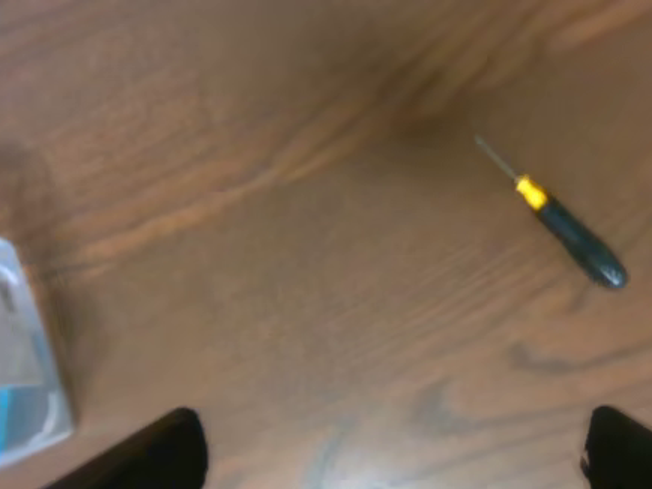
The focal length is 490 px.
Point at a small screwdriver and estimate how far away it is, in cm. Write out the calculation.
Position in the image: (570, 237)
Opposite edges: (474, 137), (624, 287)
Apparent size = √((624 - 474)² + (287 - 137)²) = 212 px
Actual size ≈ 14.9 cm
Depth = focal length × actual size / apparent size = 490 × 14.9 / 212 = 34.4 cm
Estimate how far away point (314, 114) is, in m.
0.37
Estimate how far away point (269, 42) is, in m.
0.38
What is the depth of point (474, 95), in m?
0.37
